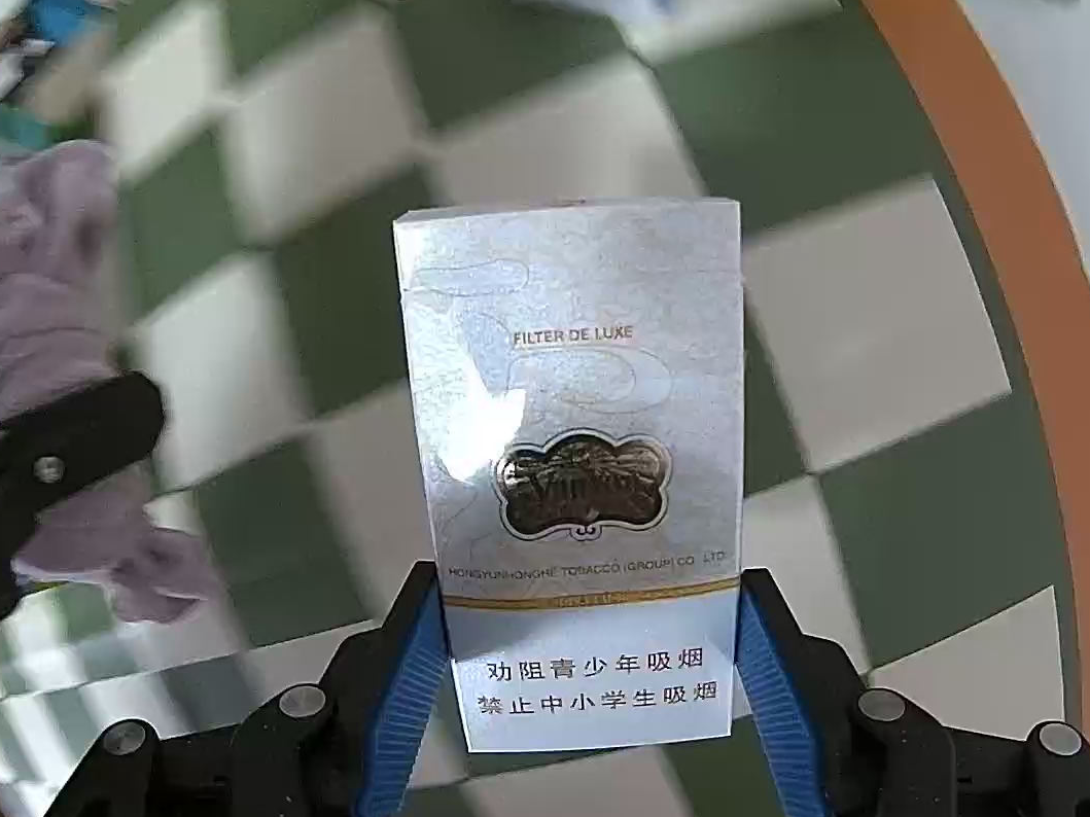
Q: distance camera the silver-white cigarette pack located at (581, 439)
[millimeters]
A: The camera is separated from the silver-white cigarette pack located at (581, 439) by 116 mm.
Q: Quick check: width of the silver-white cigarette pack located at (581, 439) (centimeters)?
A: The true width of the silver-white cigarette pack located at (581, 439) is 6.0 cm.
